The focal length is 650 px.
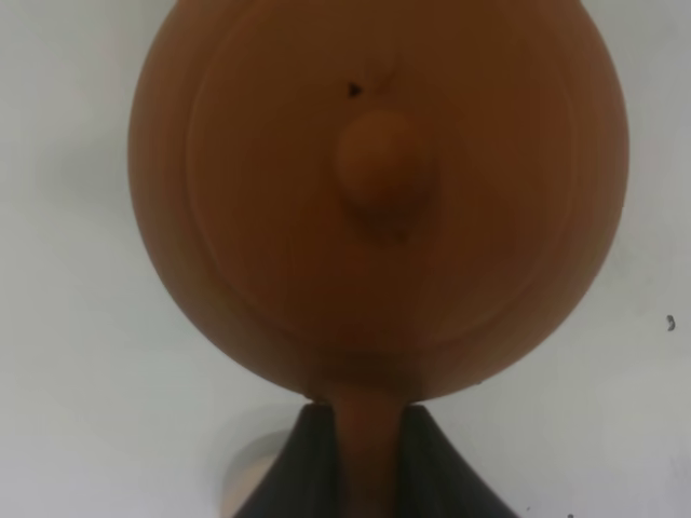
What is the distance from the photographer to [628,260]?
197 mm

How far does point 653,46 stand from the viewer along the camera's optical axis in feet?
0.545

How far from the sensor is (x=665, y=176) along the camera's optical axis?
18.3 centimetres

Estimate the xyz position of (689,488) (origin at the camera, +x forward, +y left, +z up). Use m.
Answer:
(0.233, -0.122, -0.082)

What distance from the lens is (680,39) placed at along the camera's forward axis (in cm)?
16.6

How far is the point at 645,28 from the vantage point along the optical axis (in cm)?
16.4

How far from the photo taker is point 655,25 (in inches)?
6.45

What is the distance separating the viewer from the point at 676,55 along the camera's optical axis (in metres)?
0.168

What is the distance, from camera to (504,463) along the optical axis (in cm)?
24.5
